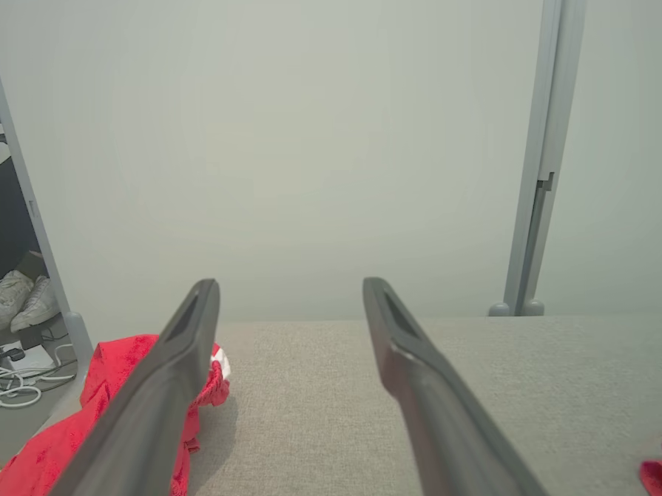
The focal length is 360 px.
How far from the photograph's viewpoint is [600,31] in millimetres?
614

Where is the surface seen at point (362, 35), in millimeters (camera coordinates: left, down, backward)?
(-51, -349, -610)

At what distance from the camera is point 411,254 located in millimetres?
734

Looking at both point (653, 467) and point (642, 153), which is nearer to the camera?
point (653, 467)

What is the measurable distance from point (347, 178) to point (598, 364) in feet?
1.53

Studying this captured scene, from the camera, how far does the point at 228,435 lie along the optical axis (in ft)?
0.95

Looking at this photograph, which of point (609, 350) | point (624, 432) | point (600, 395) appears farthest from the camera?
point (609, 350)

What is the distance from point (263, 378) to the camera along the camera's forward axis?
362 mm

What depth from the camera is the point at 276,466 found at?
0.858 feet

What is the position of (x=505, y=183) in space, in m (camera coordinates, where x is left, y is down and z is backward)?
(-0.317, -0.117, -0.690)

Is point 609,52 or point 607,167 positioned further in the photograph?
point 607,167

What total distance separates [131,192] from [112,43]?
26.2 centimetres

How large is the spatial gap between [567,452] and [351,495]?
6.38 inches

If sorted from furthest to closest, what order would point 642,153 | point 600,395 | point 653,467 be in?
1. point 642,153
2. point 600,395
3. point 653,467

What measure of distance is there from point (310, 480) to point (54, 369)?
1.08 metres

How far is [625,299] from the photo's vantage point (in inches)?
30.28

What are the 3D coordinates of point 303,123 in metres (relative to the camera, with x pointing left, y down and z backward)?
(0.050, -0.221, -0.655)

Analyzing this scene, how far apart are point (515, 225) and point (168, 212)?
675 mm

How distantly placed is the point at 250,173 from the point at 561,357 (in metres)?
0.55

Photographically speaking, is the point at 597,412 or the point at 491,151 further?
the point at 491,151

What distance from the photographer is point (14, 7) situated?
1.910ft

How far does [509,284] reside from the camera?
759 millimetres

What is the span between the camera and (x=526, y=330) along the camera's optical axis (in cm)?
44.2
